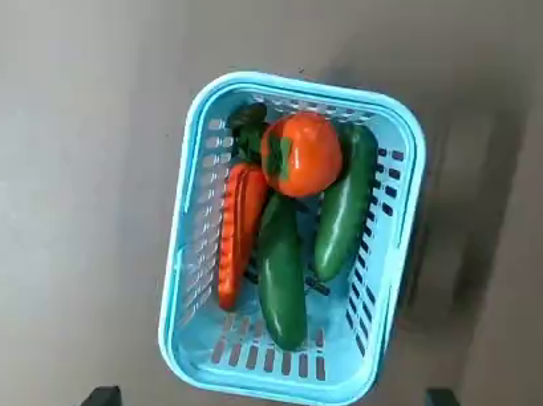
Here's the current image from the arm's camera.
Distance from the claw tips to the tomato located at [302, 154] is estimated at 349 millimetres.
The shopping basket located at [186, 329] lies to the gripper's left.
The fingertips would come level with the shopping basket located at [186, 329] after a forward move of 325 millimetres.
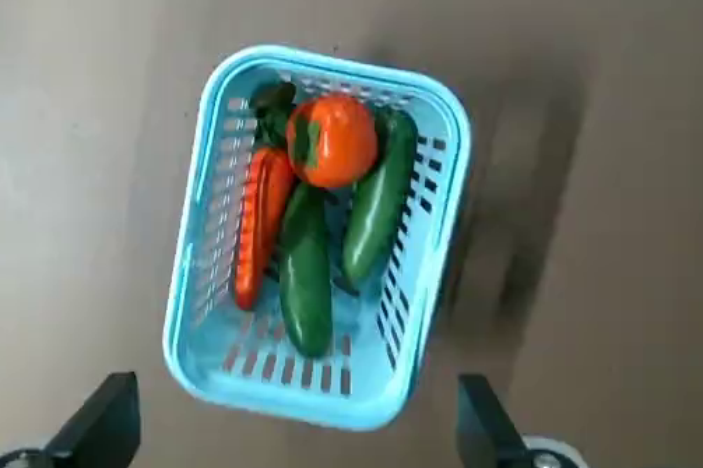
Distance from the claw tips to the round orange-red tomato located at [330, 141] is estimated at 318 millimetres.
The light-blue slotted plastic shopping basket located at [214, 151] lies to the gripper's left.
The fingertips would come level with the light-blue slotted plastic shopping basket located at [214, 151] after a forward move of 258 millimetres.
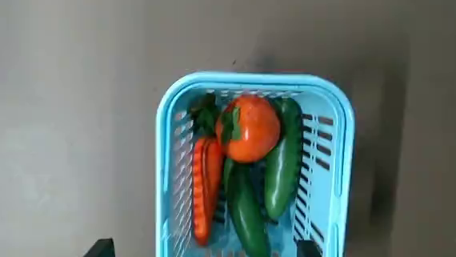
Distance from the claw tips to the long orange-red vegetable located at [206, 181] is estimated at 274 millimetres.
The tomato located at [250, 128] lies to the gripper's right.
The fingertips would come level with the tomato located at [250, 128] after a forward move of 226 millimetres.
